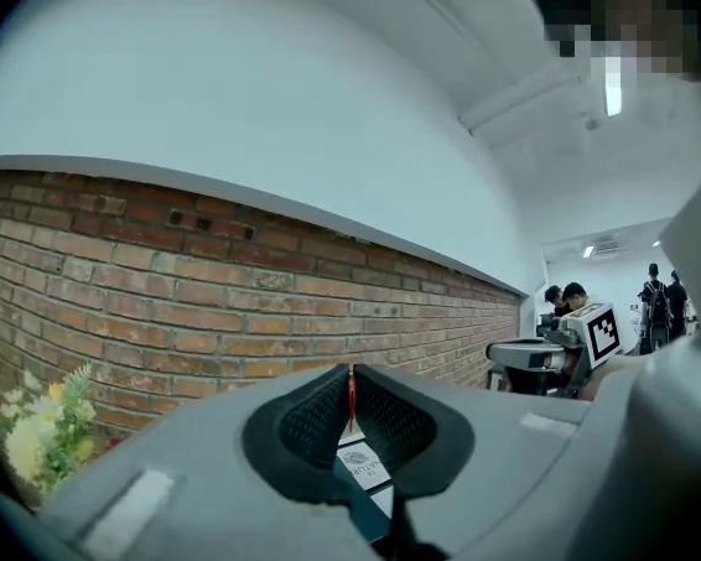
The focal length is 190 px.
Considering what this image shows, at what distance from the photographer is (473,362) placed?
109.1cm

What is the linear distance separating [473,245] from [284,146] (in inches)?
37.71

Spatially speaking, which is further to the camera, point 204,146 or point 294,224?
point 294,224

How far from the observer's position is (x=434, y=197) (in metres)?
0.703

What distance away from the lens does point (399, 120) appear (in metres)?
0.653

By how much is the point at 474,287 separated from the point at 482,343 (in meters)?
0.434

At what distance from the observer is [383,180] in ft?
1.790

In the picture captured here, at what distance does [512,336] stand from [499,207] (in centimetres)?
145.5

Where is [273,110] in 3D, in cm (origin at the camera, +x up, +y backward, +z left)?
(44.4, -36.2, 20.1)

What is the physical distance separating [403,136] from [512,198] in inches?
90.62

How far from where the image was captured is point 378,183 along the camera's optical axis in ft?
1.744

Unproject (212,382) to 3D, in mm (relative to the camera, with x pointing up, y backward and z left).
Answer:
(-257, -369, 342)

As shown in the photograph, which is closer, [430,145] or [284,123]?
[284,123]

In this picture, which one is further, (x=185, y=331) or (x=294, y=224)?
(x=294, y=224)

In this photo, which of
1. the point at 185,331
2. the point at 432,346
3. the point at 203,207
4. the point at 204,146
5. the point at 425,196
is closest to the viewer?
the point at 204,146

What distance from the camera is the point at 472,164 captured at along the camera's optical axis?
1096 millimetres

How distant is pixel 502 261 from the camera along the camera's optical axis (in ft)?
3.820

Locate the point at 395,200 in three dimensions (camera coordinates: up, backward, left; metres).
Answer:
(0.260, -0.567, -0.147)

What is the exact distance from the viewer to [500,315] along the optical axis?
1.480m

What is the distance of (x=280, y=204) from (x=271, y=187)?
0.054 metres

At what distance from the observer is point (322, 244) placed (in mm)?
569

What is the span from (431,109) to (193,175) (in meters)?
1.367

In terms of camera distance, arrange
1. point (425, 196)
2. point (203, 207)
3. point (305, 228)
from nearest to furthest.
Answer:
point (203, 207) < point (305, 228) < point (425, 196)
